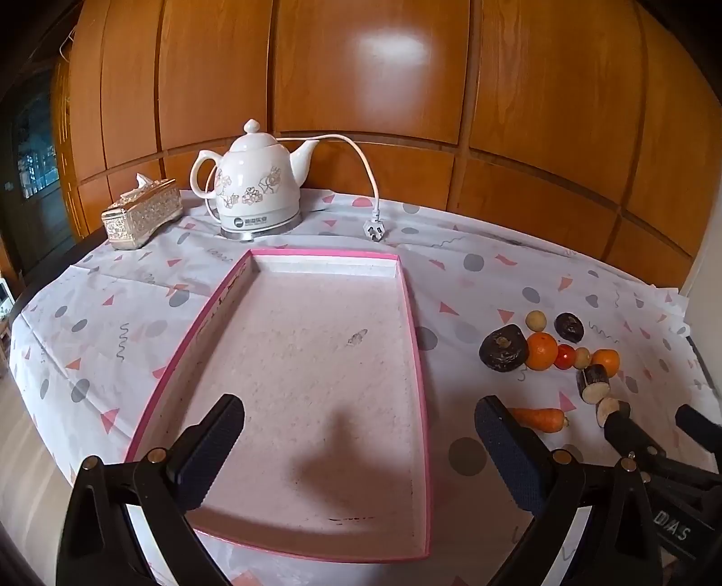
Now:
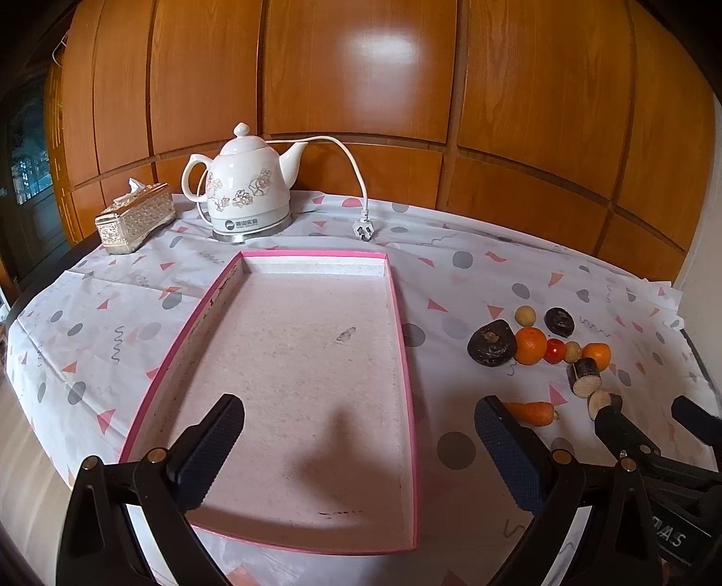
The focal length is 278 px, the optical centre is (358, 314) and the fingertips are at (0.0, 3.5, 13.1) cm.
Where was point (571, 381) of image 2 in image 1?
[581, 387]
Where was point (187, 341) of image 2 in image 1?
[195, 340]
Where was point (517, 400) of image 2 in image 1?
[526, 405]
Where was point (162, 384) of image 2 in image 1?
[168, 385]
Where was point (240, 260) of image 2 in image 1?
[249, 258]
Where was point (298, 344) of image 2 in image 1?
[308, 345]
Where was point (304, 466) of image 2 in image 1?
[312, 470]
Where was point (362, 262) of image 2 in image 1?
[373, 263]
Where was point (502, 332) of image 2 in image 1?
[514, 337]
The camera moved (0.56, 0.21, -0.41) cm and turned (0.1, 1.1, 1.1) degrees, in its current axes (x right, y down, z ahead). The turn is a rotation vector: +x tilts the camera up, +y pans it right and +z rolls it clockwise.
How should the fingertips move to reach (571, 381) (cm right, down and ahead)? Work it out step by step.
In image 1: (581, 387)
Lens distortion: too large to triangulate
Depth ≈ 22.0 cm
Right of the camera ≈ 22.4 cm
Down from the camera ≈ 7.0 cm
Offset = (right, down, depth) - fingertips = (22.4, 7.0, 22.0) - (0.0, 3.5, 13.1) = (22.4, 3.5, 8.9) cm
Between the fingers? no
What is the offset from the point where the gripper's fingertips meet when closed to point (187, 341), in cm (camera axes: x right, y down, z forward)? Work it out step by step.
In image 1: (195, 340)
Lens distortion: too large to triangulate
Depth ≈ 21.2 cm
Right of the camera ≈ -15.1 cm
Down from the camera ≈ 2.4 cm
Offset = (right, down, depth) - fingertips = (-15.1, 2.4, 21.2) - (0.0, 3.5, 13.1) = (-15.1, -1.1, 8.1) cm
Between the fingers? no
